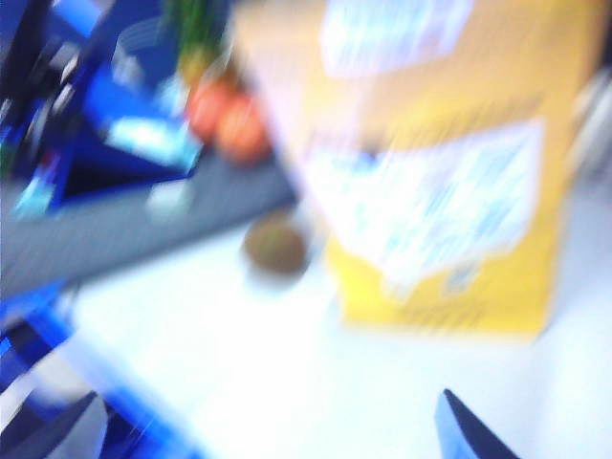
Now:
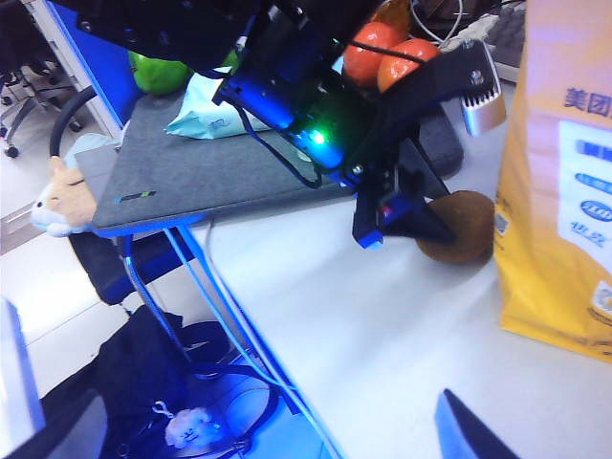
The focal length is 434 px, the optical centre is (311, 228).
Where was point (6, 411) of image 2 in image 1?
out of view
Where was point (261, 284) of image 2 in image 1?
[134, 339]
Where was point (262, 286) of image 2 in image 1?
[135, 341]
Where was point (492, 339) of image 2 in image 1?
[342, 339]
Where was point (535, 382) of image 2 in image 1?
[378, 366]
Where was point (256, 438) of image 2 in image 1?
out of view
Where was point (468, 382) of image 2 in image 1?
[325, 380]
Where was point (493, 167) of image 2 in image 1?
hidden
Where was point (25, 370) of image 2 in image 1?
out of view
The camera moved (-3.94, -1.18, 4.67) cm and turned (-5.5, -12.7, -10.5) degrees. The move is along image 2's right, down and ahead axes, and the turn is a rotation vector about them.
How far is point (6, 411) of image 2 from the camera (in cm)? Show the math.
Same point in image 1: out of view, so can't triangulate
Depth ≈ 37.5 cm
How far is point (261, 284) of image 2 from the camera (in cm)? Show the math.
Same point in image 1: (134, 339)
Lens distortion: small
With the camera's turn undone = (134, 339) rotated by (5.5, 12.7, 10.5) degrees = (228, 267)
Shift in x = 228 - 261 = -33 px
Pixels from centre = 228 - 311 = -83 px
Depth = (focal length · move right - pixels from centre · move ahead) / shift = (434 · (-3.94) - (-83) · 4.67) / (-33) = (-1709.96 - (-387.61)) / (-33) = -1322.35 / (-33) = 40.1 cm
